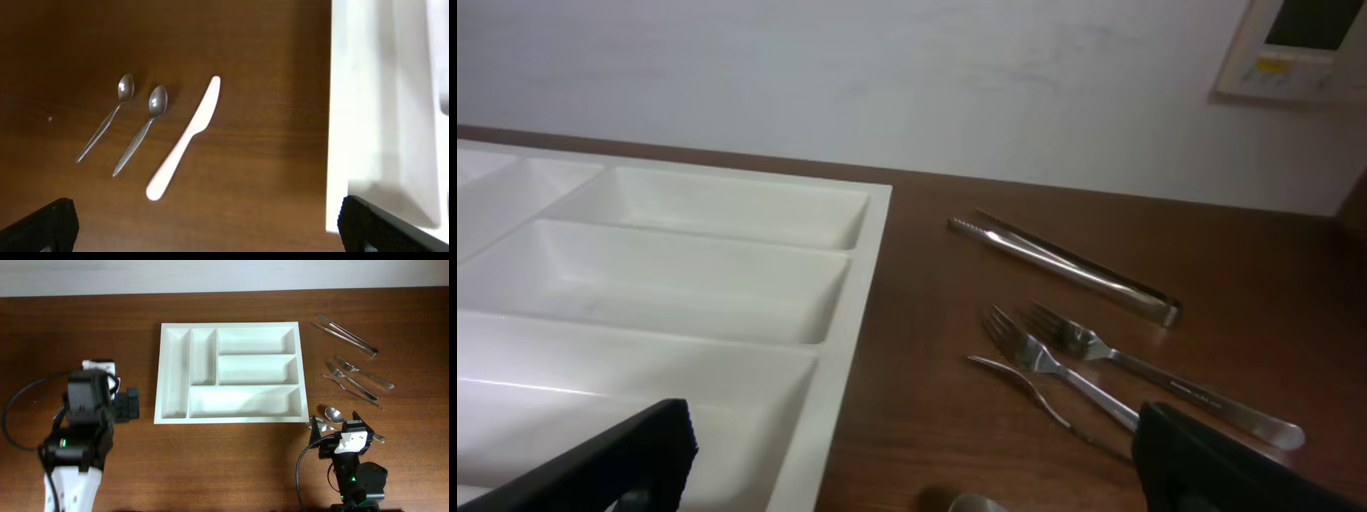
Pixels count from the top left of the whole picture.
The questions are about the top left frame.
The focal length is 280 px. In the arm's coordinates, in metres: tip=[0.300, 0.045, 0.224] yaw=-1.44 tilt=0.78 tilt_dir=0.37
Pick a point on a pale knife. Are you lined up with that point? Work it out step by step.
Pale knife: pixel (185, 140)
Where the gripper would land if it went straight down: (256, 204)
Gap right in the picture ≈ -0.085 m
Gap up in the picture ≈ 0.077 m
Picture right, in the arm's axes = (cos(yaw), sin(yaw)) = (cos(-1.44), sin(-1.44)) = (0.130, -0.991)
Picture up, in the arm's axes = (-sin(yaw), cos(yaw)) = (0.991, 0.130)
Move = gap right × picture right + gap up × picture up = -0.085 × (0.130, -0.991) + 0.077 × (0.991, 0.130) = (0.065, 0.094) m
New position = tip + move = (0.300, 0.045) + (0.065, 0.094) = (0.365, 0.139) m
Length of the move = √(0.065² + 0.094²) = 0.114 m
Lined up (within 0.02 m)? 0.114 ≥ 0.02, so no
